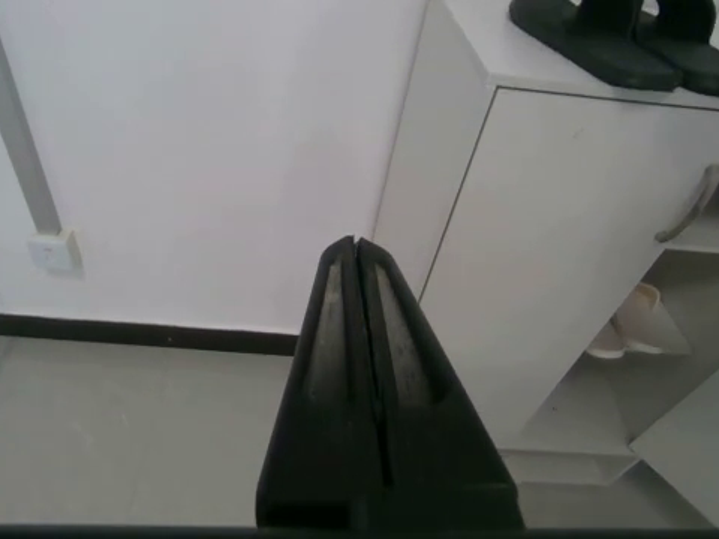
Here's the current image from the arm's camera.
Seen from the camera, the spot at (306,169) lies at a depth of 27.1 inches.
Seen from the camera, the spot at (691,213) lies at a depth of 18.3 inches.
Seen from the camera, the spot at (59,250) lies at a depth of 28.1 inches.
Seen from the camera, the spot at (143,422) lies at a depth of 31.7 inches.
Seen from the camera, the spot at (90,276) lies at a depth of 31.0 inches.
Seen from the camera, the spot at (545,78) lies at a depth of 14.6 inches.
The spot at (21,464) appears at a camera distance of 28.5 inches.
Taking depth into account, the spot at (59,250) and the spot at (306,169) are 15.8 inches apart.
